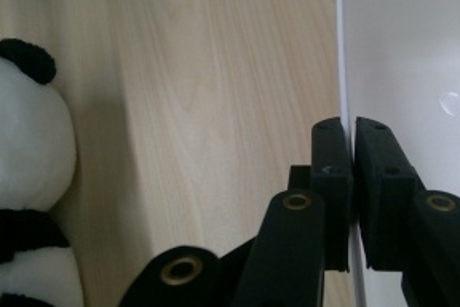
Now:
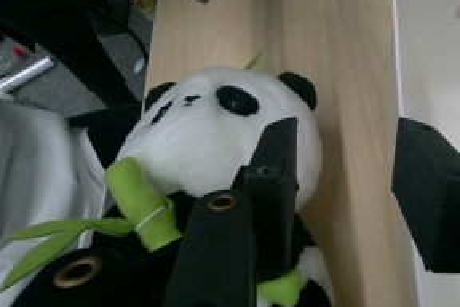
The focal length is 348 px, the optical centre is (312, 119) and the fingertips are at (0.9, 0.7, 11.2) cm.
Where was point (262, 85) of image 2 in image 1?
out of view
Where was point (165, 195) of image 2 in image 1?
out of view
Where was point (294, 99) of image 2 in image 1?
out of view
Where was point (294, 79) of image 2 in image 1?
[12, 48]
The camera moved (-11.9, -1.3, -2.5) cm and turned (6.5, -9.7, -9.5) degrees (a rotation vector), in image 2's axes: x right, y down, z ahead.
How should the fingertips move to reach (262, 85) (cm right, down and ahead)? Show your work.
Match in image 1: out of view, so can't triangulate
Depth by eye ≈ 23.3 cm
Right of the camera = (x - centre x) · depth / focal length = (262 - 312) · 23.3 / 348 = -3.3 cm
Down from the camera = (y - centre y) · depth / focal length = (85 - 119) · 23.3 / 348 = -2.3 cm
From the fingertips = (right, down, depth) - fingertips = (-3.3, -2.3, 23.3) - (0.9, 0.7, 11.2) = (-4.2, -3.0, 12.1) cm
Between the fingers? no
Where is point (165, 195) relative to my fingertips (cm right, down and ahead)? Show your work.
Match in image 1: out of view, so can't triangulate
Depth by eye ≈ 19.3 cm
Right of the camera = (x - centre x) · depth / focal length = (165 - 312) · 19.3 / 348 = -8.2 cm
Down from the camera = (y - centre y) · depth / focal length = (195 - 119) · 19.3 / 348 = 4.2 cm
From the fingertips = (right, down, depth) - fingertips = (-8.2, 4.2, 19.3) - (0.9, 0.7, 11.2) = (-9.1, 3.5, 8.1) cm
Between the fingers? no
